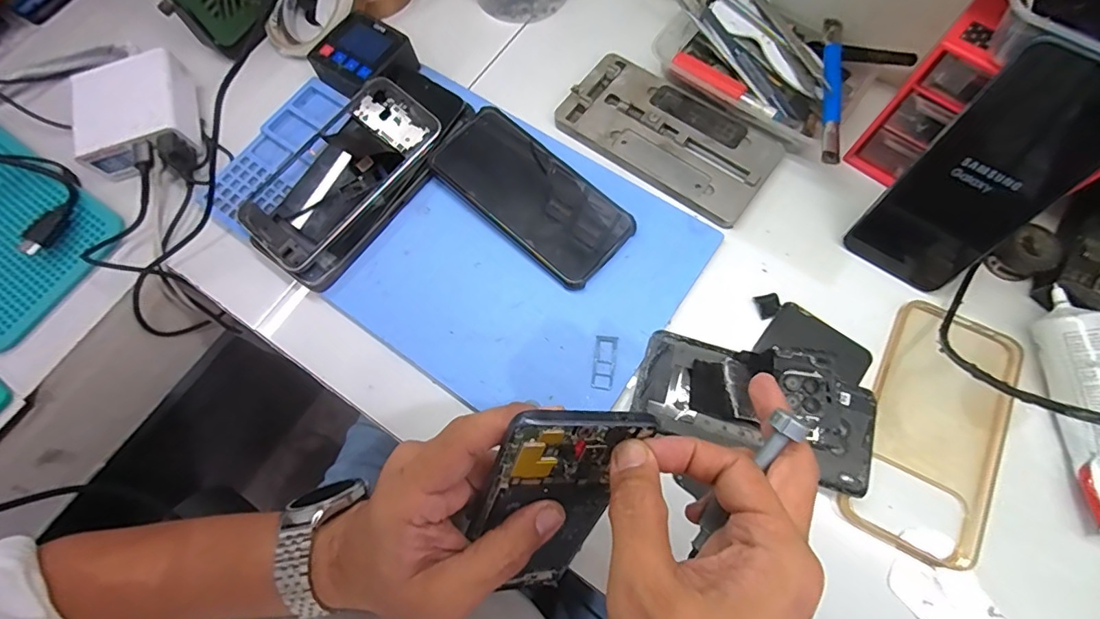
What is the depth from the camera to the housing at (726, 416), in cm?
33.6
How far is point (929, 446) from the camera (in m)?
0.331
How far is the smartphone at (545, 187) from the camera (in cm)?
39.4
